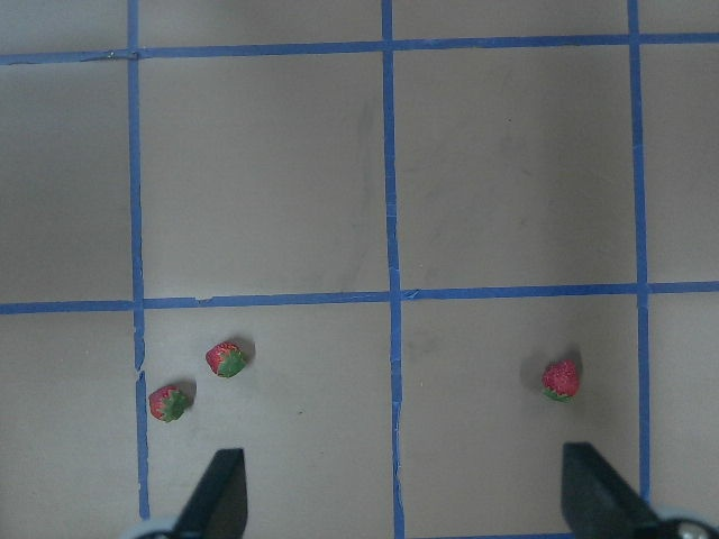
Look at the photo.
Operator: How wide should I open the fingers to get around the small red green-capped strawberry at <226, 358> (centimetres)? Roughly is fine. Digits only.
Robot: 3
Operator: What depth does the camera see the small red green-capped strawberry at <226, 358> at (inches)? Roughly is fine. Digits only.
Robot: 18
